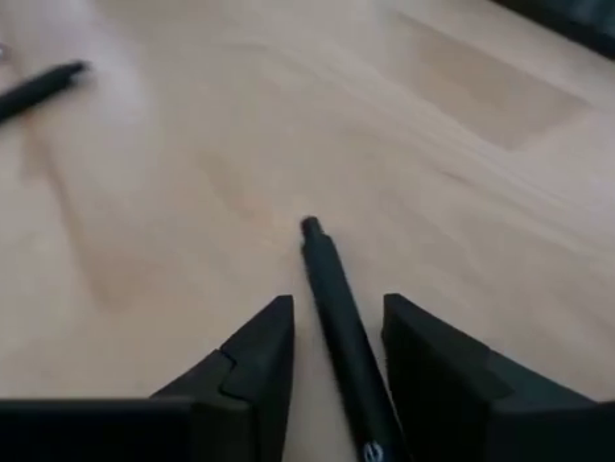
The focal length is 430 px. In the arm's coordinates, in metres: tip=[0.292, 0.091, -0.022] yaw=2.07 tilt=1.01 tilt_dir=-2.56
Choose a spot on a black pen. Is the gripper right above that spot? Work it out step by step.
Black pen: pixel (333, 304)
Spot straight below the gripper: (336, 312)
Gap right in the image ≈ 0.000 m
Gap up in the image ≈ 0.001 m
Image right, in the arm's axes = (cos(yaw), sin(yaw)) = (cos(2.07), sin(2.07)) = (-0.479, 0.878)
Image up, in the arm's axes = (-sin(yaw), cos(yaw)) = (-0.878, -0.479)
Move = gap right * image right + gap up * image up = 0.000 * (-0.479, 0.878) + 0.001 * (-0.878, -0.479) = (-0.001, 0.000) m
Target = tip + move = (0.292, 0.091) + (-0.001, 0.000) = (0.291, 0.091) m
Length of the move = sqrt((-0.001)^2 + 0.000^2) = 0.001 m
Lined up (within 0.02 m)? 0.001 < 0.02, so yes
